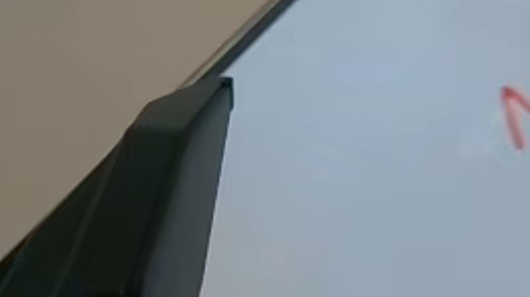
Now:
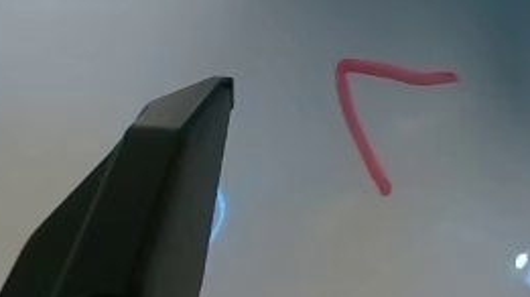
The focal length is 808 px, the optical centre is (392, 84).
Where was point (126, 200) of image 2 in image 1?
on the gripper
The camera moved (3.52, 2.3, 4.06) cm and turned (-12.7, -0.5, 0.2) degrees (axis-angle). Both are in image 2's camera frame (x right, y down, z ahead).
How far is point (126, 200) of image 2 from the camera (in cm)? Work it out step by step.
In image 1: it moves with the camera, so can't triangulate
Estimated depth ≈ 8.8 cm
